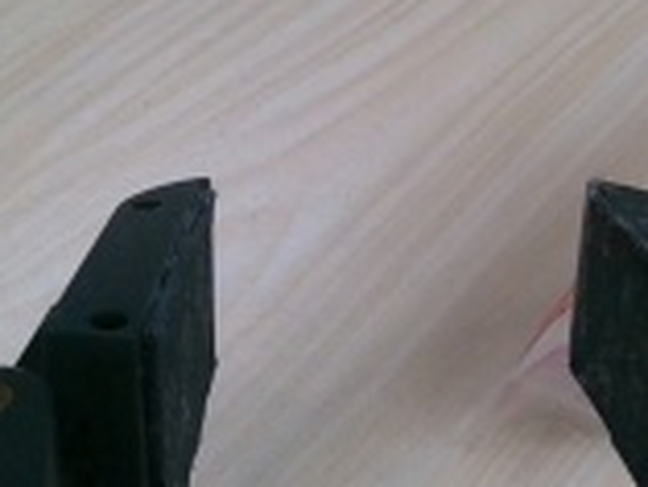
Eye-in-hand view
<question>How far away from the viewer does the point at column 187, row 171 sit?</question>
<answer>9.3 in</answer>
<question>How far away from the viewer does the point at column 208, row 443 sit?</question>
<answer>7.8 in</answer>
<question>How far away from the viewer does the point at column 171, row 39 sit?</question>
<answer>10.3 in</answer>
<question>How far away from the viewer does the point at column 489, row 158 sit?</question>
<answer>10.0 in</answer>
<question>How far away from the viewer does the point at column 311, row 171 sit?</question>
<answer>9.6 in</answer>
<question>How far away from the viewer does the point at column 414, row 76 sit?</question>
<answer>10.6 in</answer>
